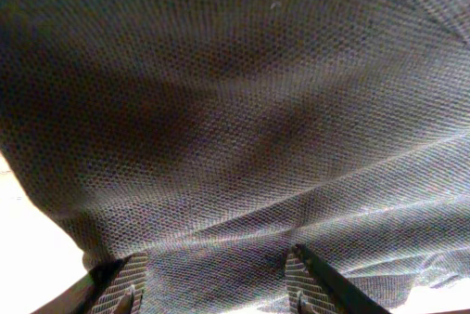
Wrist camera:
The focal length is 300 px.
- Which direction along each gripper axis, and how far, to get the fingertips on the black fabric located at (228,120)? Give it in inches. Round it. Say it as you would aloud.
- Right zero inches, then up two inches, then back zero inches
